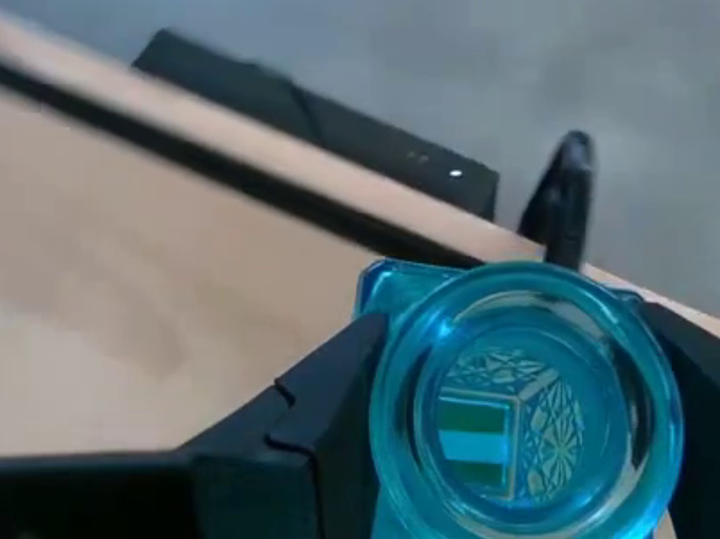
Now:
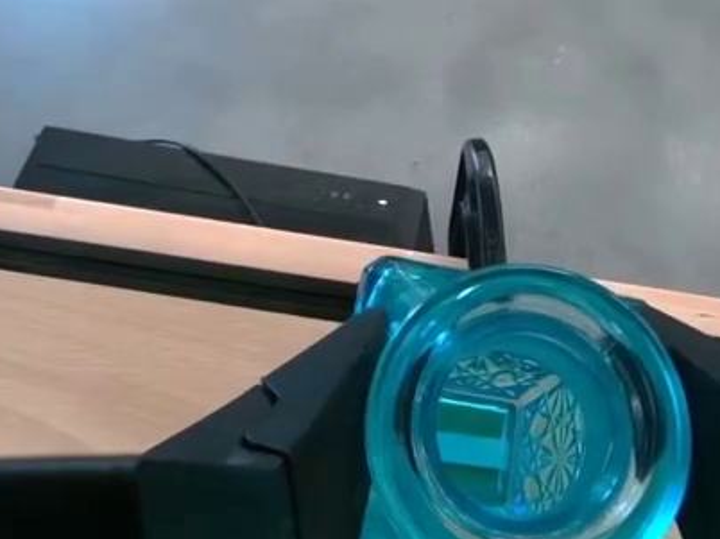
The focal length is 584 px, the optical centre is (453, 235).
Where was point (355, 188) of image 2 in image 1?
[433, 154]
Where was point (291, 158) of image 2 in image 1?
[374, 111]
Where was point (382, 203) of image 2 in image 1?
[454, 174]
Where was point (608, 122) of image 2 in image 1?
[692, 147]
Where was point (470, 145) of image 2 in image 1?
[572, 138]
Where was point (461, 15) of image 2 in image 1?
[571, 7]
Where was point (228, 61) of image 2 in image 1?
[336, 5]
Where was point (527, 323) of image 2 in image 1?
moved
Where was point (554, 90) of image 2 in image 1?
[646, 103]
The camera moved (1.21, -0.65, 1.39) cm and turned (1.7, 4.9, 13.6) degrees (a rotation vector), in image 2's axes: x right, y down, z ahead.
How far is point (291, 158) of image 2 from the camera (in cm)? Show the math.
Same point in image 1: (374, 111)
Lens distortion: small
Without the rotation = (374, 111) rotated by (-1.7, -4.9, -13.6) degrees = (298, 155)
Disparity in x = 298 − 291 = 7 px, too small to triangulate
Depth by eye ≈ 120.8 cm
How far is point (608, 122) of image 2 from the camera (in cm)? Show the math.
Same point in image 1: (692, 147)
Lens distortion: small
Without the rotation = (692, 147) rotated by (-1.7, -4.9, -13.6) degrees = (611, 121)
Disparity in x = 611 − 608 = 3 px, too small to triangulate
Depth by eye ≈ 130.1 cm
